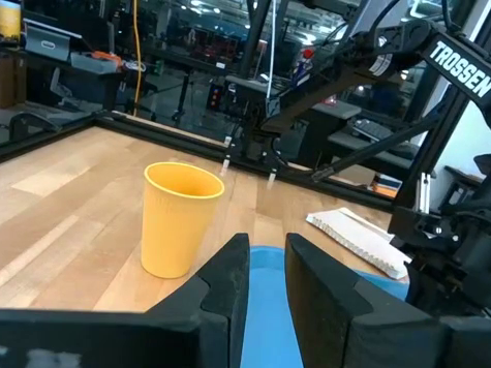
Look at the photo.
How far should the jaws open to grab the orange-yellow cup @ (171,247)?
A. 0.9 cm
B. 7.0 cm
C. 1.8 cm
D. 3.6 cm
B
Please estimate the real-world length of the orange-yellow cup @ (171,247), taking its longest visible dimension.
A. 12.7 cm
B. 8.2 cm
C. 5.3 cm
A
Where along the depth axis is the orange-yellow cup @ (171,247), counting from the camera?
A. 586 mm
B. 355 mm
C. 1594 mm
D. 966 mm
B
